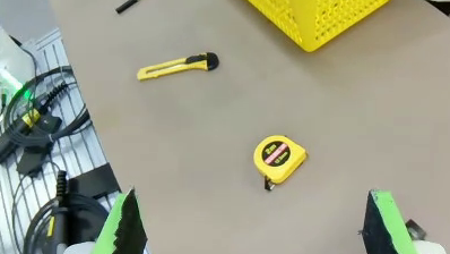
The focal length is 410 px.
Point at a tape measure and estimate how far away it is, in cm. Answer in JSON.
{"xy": [279, 155], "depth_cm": 53.2}
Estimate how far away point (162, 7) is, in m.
0.81
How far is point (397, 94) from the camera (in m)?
0.58
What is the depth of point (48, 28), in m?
2.31
